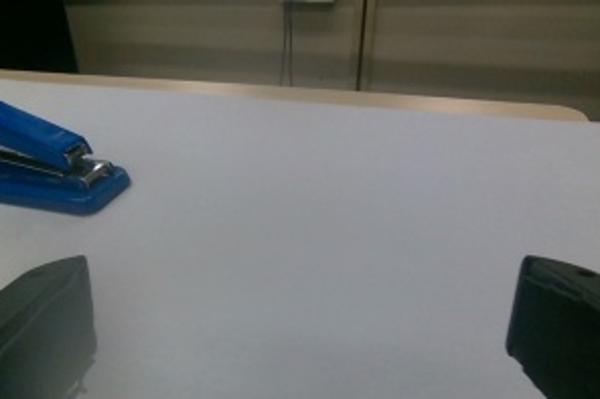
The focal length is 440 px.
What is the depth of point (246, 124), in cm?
37.6
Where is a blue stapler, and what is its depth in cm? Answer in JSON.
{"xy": [25, 165], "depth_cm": 28.4}
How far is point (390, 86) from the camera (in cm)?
143.4
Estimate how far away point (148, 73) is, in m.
1.572
